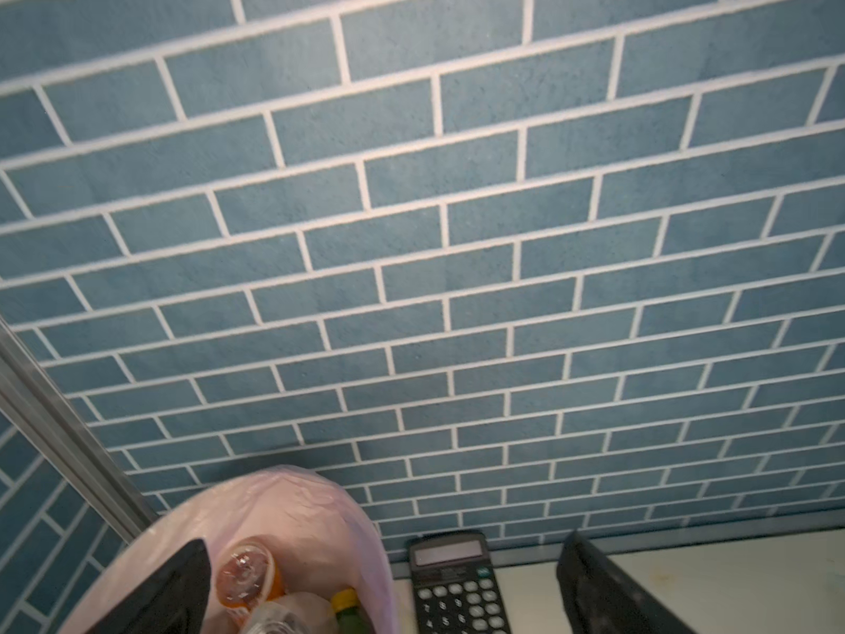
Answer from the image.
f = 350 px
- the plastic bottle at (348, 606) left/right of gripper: left
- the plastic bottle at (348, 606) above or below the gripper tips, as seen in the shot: below
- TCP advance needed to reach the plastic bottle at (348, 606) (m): 0.18
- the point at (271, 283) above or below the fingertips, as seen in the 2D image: above
